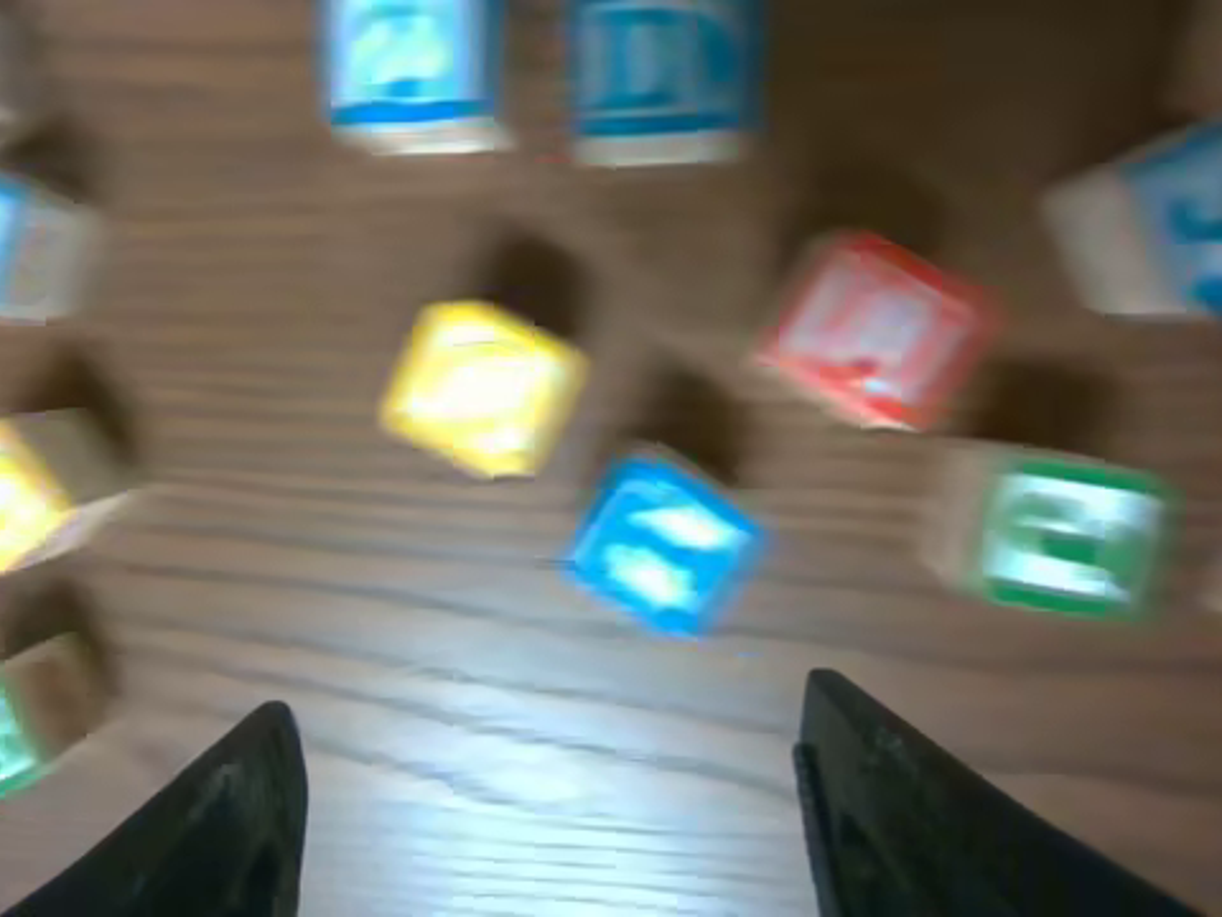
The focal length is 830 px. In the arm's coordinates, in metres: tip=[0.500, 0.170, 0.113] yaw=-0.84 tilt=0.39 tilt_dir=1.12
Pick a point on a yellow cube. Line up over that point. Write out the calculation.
Yellow cube: at (479, 390)
Spot straight below the gripper: (589, 587)
Error right in the image ≈ -0.023 m
Error up in the image ≈ 0.042 m
Image right, in the arm's axes = (cos(yaw), sin(yaw)) = (cos(-0.84), sin(-0.84)) = (0.667, -0.745)
Image up, in the arm's axes = (-sin(yaw), cos(yaw)) = (0.745, 0.667)
Move = error right · image right + error up · image up = -0.023 · (0.667, -0.745) + 0.042 · (0.745, 0.667) = (0.016, 0.045) m
Goal = tip + move = (0.500, 0.170) + (0.016, 0.045) = (0.516, 0.215) m
Length of the move = √(0.016² + 0.045²) = 0.048 m
Lined up already (within 0.02 m)? 0.048 ≥ 0.02, so no
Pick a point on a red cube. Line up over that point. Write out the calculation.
Red cube: at (871, 334)
Spot straight below the gripper: (589, 587)
Error right in the image ≈ 0.056 m
Error up in the image ≈ 0.053 m
Image right, in the arm's axes = (cos(yaw), sin(yaw)) = (cos(-0.84), sin(-0.84)) = (0.667, -0.745)
Image up, in the arm's axes = (-sin(yaw), cos(yaw)) = (0.745, 0.667)
Move = error right · image right + error up · image up = 0.056 · (0.667, -0.745) + 0.053 · (0.745, 0.667) = (0.077, -0.006) m
Goal = tip + move = (0.500, 0.170) + (0.077, -0.006) = (0.577, 0.164) m
Length of the move = √(0.077² + (-0.006)²) = 0.077 m
Lined up already (within 0.02 m)? 0.077 ≥ 0.02, so no
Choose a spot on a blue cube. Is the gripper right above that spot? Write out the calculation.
Blue cube: at (663, 541)
Spot straight below the gripper: (589, 587)
Error right in the image ≈ 0.016 m
Error up in the image ≈ 0.010 m
Image right, in the arm's axes = (cos(yaw), sin(yaw)) = (cos(-0.84), sin(-0.84)) = (0.667, -0.745)
Image up, in the arm's axes = (-sin(yaw), cos(yaw)) = (0.745, 0.667)
Move = error right · image right + error up · image up = 0.016 · (0.667, -0.745) + 0.010 · (0.745, 0.667) = (0.018, -0.005) m
Goal = tip + move = (0.500, 0.170) + (0.018, -0.005) = (0.518, 0.165) m
Length of the move = √(0.018² + (-0.005)²) = 0.019 m
Lined up (within 0.02 m)? 0.019 < 0.02, so yes
